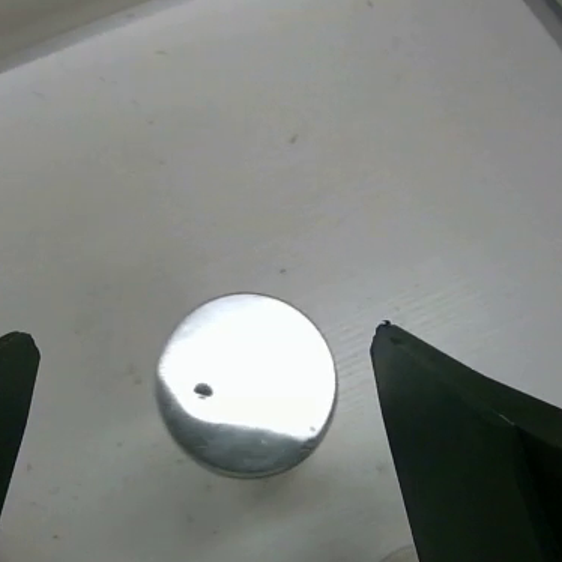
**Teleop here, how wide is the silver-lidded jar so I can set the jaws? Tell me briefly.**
The width across the silver-lidded jar works out to 5.8 cm.

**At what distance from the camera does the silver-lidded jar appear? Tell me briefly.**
The camera sees the silver-lidded jar at a depth of 18.4 cm.

